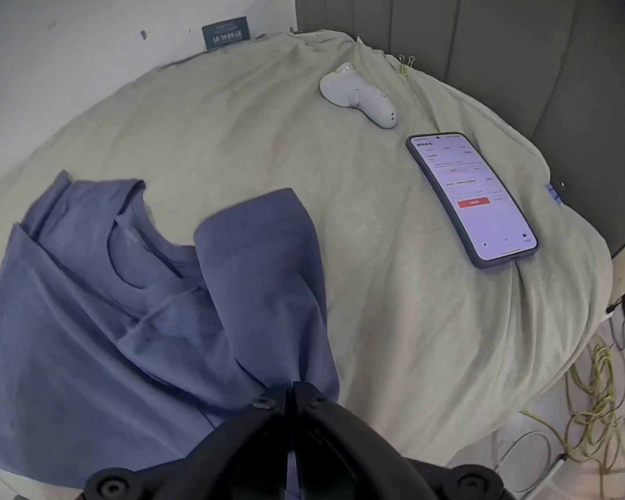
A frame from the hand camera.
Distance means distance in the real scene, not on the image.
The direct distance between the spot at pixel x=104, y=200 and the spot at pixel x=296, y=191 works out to 22.8 centimetres.
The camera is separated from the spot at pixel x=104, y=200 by 22.2 centimetres.
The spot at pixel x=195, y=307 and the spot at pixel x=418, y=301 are 14.9 centimetres apart.
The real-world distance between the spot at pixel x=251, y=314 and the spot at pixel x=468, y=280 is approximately 15.6 centimetres.
